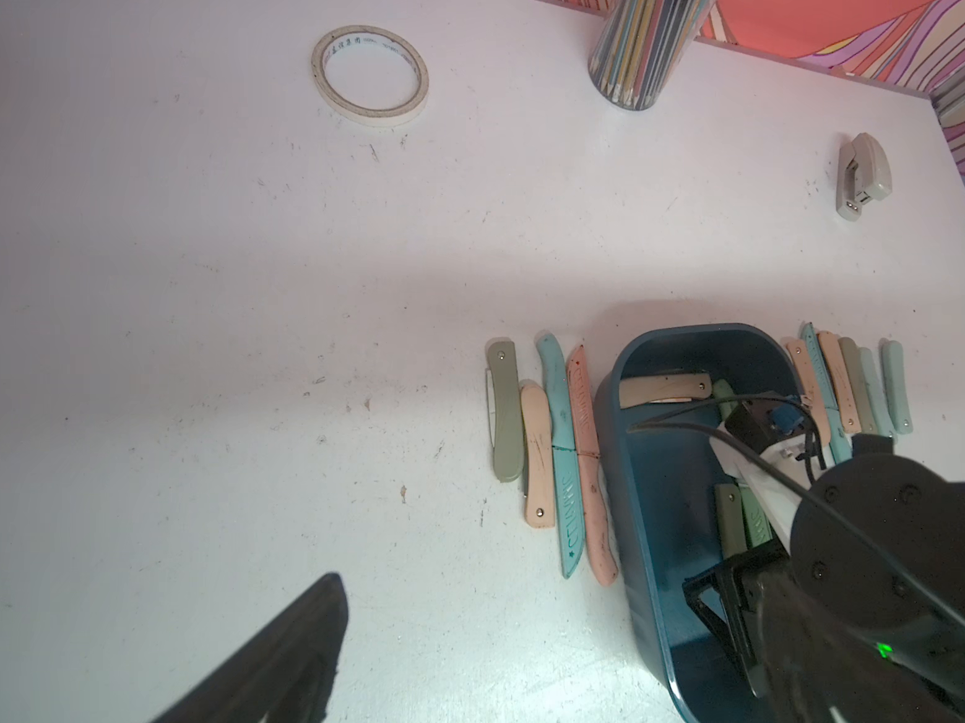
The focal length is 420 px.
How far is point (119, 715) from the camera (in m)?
0.21
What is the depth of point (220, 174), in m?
0.30
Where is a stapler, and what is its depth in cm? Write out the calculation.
Location: (865, 174)
Edge pixels: (864, 133), (864, 204)
Span in the image = 204 - 133 = 71 px
Actual span ≈ 8.8 cm
Depth = focal length · actual span / span in the image = 420 · 8.8 / 71 = 52.1 cm
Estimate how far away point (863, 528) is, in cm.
15.2
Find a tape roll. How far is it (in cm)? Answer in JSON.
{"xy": [353, 35], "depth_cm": 35.6}
